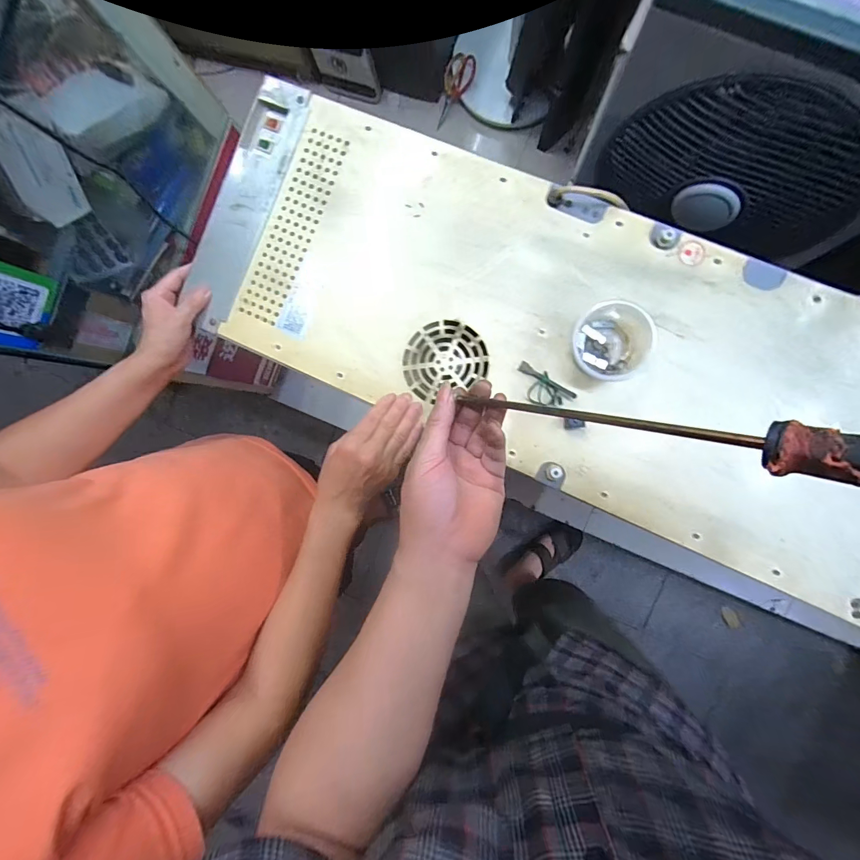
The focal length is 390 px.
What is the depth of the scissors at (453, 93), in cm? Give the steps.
Edges: (457, 53), (438, 130)
Real span across the view ≈ 23.5 cm
Apparent span = √((457 - 438)² + (130 - 53)²) = 79 px
Depth = focal length × real span / apparent span = 390 × 23.5 / 79 = 116.0 cm
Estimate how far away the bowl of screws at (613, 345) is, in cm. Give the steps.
Edges: (571, 340), (654, 340)
Real span across the view ≈ 8.6 cm
Apparent span = 654 - 571 = 83 px
Depth = focal length × real span / apparent span = 390 × 8.6 / 83 = 40.4 cm
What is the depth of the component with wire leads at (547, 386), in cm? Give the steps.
Edges: (520, 363), (572, 401)
Real span across the view ≈ 7.1 cm
Apparent span = √((572 - 520)² + (401 - 363)²) = 64 px
Depth = focal length × real span / apparent span = 390 × 7.1 / 64 = 43.3 cm
